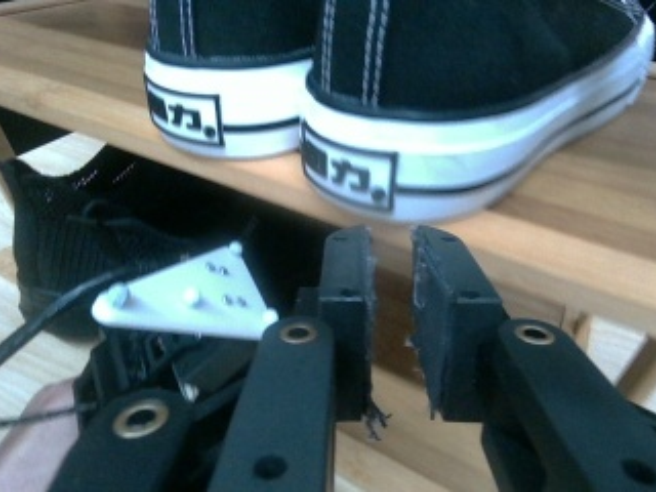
> Which sits further from the lens, the spot at pixel (396, 210) or the spot at pixel (99, 353)?
1. the spot at pixel (396, 210) 2. the spot at pixel (99, 353)
2.
> camera to the spot at pixel (345, 83) distance pls
1. 7.9 cm 2. 4.8 cm 3. 2.9 cm 4. 13.1 cm
4.
> How far is the spot at pixel (177, 335) from me, looking through this camera?
1. 18.6 cm 2. 29.1 cm
1.
